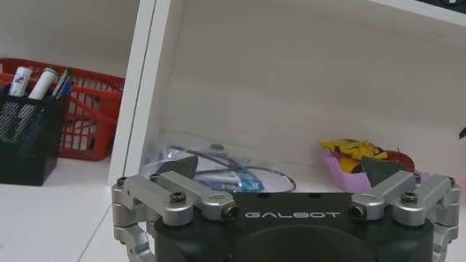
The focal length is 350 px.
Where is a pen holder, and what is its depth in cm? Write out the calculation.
Location: (23, 127)
Edges: (12, 184), (27, 98)
Span in pixels = sqrt((27 - 12)^2 + (184 - 98)^2) = 87 px
Real span: about 10.6 cm
Depth = focal length * real span / span in pixels = 350 * 10.6 / 87 = 42.6 cm
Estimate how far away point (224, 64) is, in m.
0.710
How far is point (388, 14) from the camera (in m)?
0.563
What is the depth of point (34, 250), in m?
0.315
